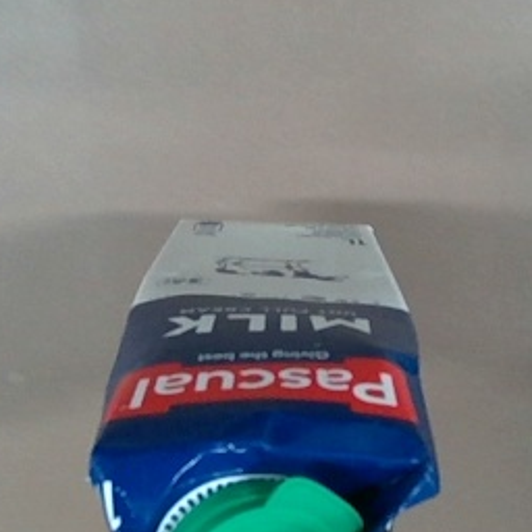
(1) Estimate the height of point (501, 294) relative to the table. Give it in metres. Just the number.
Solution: 0.000
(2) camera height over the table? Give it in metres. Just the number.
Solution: 0.397
